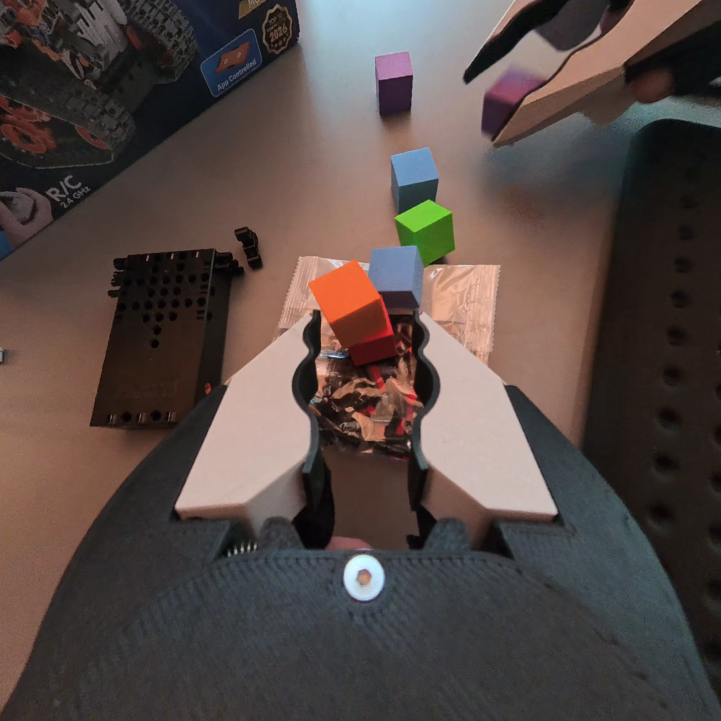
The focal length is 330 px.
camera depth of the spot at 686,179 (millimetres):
184
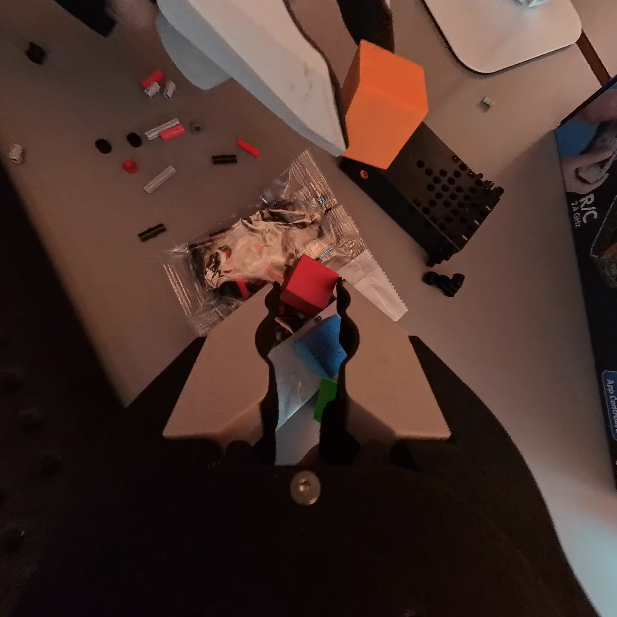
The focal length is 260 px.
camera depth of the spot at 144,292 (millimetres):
158
